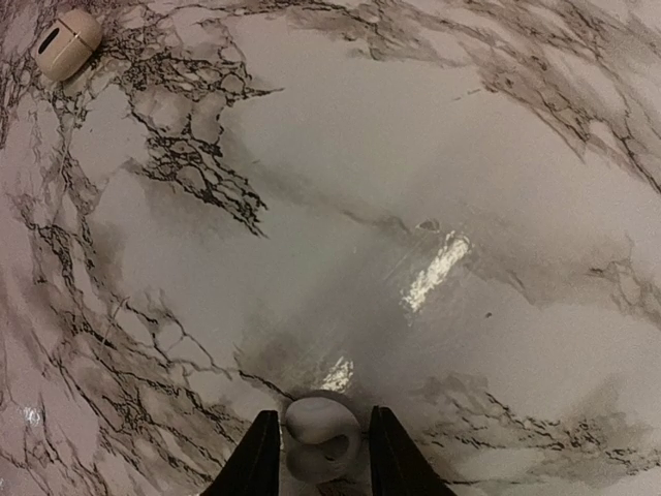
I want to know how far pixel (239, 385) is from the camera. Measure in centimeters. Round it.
Around 11 cm.
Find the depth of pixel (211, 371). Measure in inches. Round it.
Close to 4 in.
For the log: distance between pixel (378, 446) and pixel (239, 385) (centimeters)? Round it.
Straight line: 5 cm.
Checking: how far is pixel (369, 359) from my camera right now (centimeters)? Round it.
10 cm from the camera.
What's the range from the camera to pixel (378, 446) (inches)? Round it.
3 in or so.
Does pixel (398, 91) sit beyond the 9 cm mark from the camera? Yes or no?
yes
